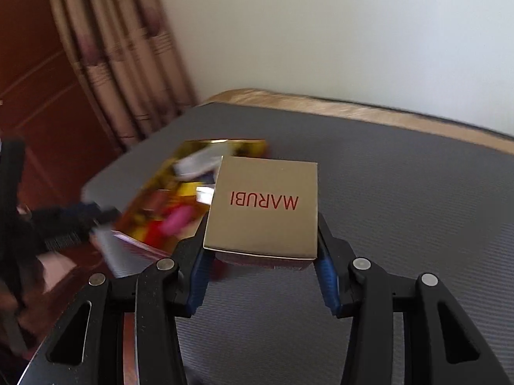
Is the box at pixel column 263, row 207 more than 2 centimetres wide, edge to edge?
yes
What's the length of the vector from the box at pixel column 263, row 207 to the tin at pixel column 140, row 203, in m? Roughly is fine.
My estimate is 0.34 metres.
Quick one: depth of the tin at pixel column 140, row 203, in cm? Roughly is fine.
36 centimetres from the camera.
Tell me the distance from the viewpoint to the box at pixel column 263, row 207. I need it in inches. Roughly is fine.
Roughly 4 inches from the viewpoint.
